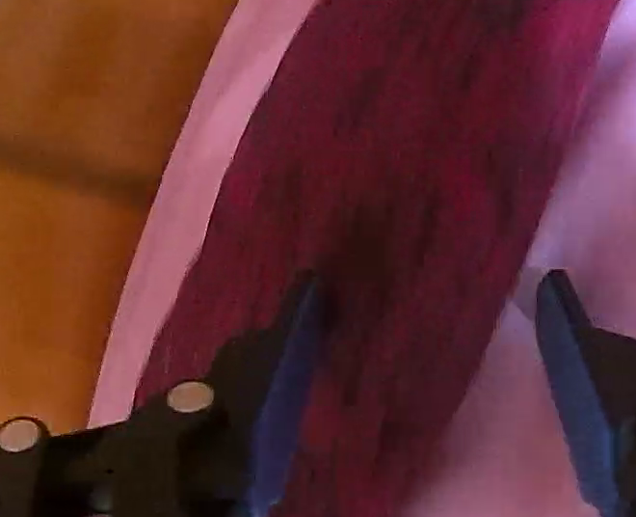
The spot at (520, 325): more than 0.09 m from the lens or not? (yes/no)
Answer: yes
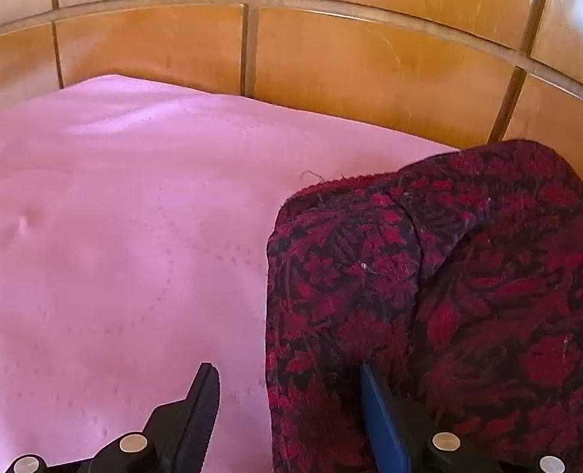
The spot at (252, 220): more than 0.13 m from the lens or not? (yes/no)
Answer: yes
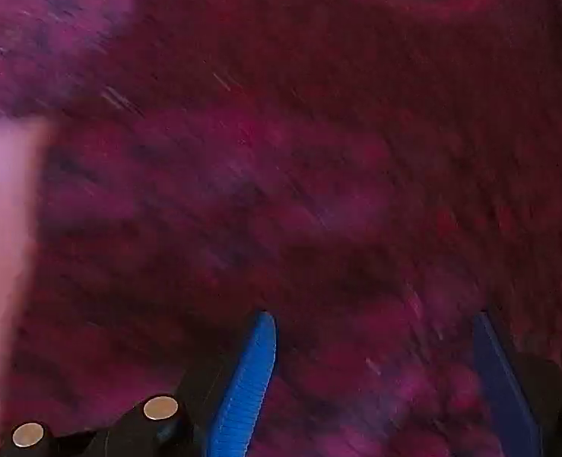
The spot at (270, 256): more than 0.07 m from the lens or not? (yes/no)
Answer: yes
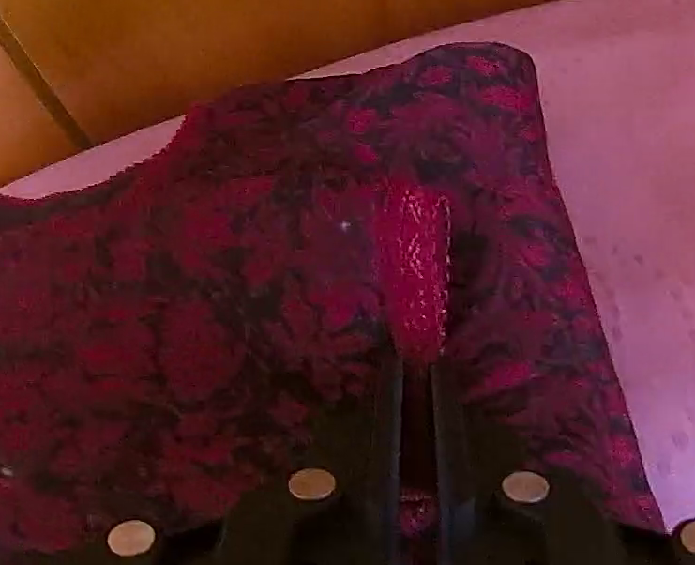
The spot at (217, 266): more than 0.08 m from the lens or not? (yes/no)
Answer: yes
